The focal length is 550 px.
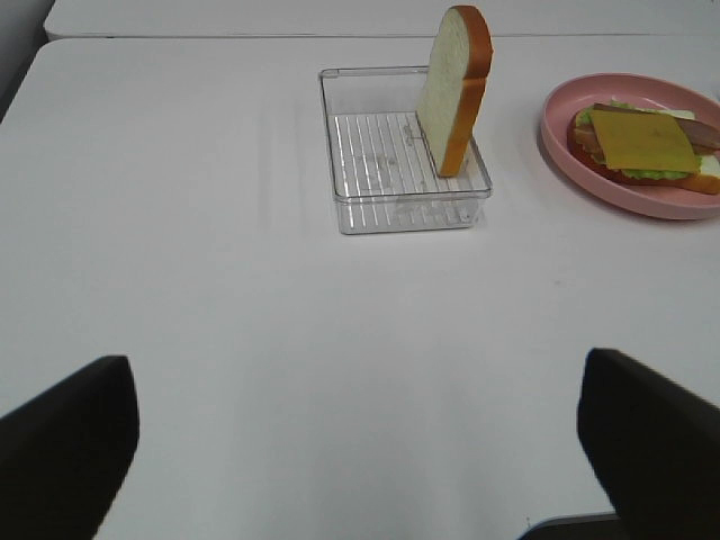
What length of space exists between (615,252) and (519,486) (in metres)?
0.229

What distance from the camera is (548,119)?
0.577 metres

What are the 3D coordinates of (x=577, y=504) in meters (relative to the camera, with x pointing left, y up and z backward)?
(-0.133, -0.157, -0.340)

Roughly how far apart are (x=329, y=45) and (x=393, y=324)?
1.339ft

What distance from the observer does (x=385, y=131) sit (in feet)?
1.910

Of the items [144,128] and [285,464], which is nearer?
[285,464]

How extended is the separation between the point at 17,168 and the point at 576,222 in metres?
0.514

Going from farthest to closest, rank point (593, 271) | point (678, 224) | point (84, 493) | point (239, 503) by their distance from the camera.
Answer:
point (678, 224), point (593, 271), point (239, 503), point (84, 493)

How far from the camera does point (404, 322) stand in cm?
42.2

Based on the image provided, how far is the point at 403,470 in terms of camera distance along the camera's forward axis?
0.349m

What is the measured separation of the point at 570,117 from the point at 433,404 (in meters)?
0.368

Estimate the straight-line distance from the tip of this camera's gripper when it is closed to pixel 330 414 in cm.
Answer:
26.4

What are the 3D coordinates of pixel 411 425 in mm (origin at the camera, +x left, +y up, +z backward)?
(-35, -119, -368)

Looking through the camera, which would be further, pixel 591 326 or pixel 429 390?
pixel 591 326

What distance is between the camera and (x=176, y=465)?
1.137 ft

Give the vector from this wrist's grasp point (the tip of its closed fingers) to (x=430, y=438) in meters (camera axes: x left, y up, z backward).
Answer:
(-0.047, -0.094, -0.242)

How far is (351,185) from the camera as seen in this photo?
1.726 ft

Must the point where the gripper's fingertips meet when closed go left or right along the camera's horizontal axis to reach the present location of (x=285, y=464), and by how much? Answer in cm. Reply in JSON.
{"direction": "left", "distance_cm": 4.5}

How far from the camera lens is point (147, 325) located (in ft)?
1.352

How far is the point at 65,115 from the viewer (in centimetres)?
57.4

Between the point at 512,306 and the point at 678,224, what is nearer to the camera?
the point at 512,306

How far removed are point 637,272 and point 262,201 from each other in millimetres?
326

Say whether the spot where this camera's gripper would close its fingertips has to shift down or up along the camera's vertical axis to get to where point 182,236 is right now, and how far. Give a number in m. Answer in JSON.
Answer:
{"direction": "up", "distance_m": 0.039}

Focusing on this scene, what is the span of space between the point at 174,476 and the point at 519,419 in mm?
223

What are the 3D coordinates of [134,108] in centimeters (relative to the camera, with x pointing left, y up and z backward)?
(23.4, 14.3, -58.6)

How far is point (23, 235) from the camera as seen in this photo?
465mm

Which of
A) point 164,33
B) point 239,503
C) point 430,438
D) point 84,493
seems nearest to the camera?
point 84,493
